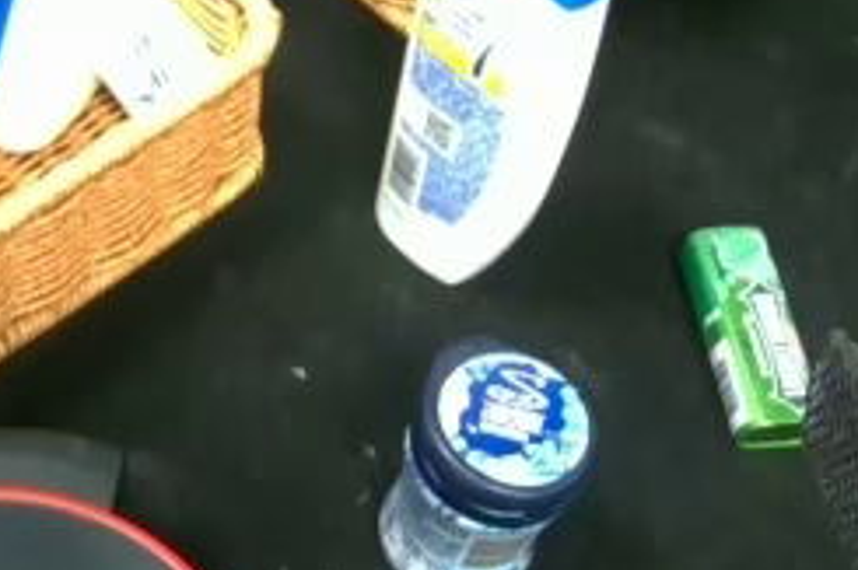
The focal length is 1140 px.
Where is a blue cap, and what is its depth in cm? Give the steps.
Position in the image: (502, 435)
Opposite edges: (421, 407), (585, 468)
Size in pixels = √((585 - 421)² + (468 - 407)²) = 175 px
Physical size ≈ 4.5 cm
Distance from the camera = focal length · physical size / size in pixels = 1140 · 4.5 / 175 = 29.3 cm
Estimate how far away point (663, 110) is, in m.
0.461
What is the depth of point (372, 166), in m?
0.433
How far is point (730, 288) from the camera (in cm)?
39.6
